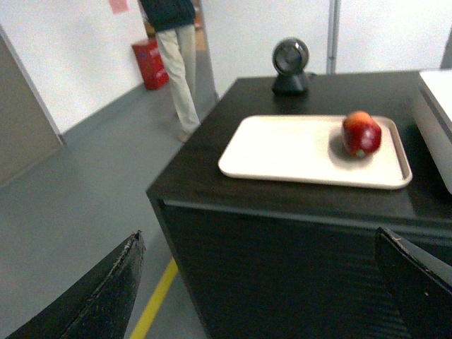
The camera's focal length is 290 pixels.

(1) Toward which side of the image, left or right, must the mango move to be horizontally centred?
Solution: Left
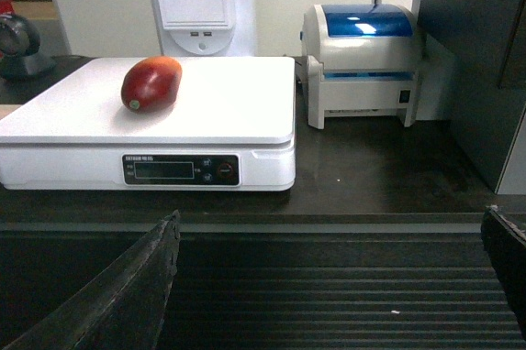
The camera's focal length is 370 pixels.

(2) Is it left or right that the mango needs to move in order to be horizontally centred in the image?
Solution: Right
